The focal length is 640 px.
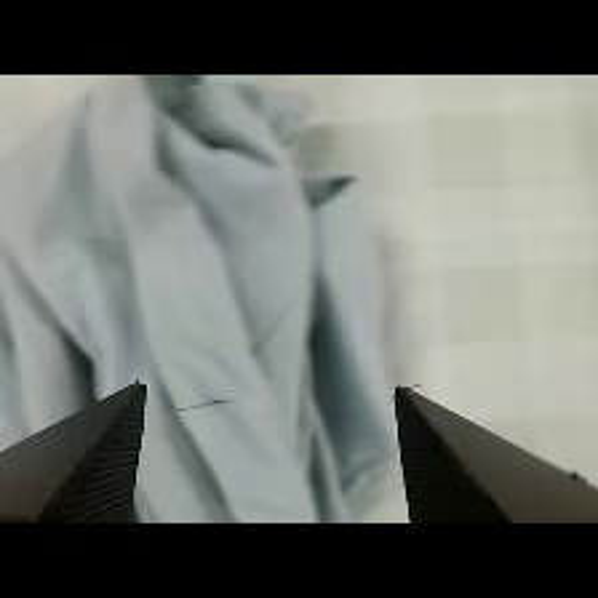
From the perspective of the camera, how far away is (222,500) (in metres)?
0.303

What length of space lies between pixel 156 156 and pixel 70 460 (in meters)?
0.255

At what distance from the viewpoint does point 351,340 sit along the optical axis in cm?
31.0

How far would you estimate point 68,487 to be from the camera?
83mm

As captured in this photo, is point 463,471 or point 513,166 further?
point 513,166

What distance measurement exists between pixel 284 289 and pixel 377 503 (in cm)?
11.3

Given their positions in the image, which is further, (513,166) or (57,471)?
(513,166)

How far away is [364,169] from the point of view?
0.324 metres

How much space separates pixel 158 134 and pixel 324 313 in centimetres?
12.2

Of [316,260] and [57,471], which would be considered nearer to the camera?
[57,471]

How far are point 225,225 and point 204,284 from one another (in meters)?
0.032

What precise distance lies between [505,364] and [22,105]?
274 millimetres

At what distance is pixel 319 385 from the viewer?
0.313 meters

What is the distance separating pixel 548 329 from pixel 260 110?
0.179 meters

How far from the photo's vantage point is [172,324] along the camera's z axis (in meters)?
0.306

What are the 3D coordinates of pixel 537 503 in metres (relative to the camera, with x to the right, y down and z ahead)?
(0.031, 0.023, 0.076)

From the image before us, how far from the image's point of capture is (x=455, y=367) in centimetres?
31.1

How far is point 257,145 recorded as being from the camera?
32.5cm

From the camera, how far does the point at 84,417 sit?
10.1 centimetres

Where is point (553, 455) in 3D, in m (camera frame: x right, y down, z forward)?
(0.134, 0.071, 0.313)

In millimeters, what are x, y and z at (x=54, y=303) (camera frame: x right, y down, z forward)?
(-111, -3, 318)
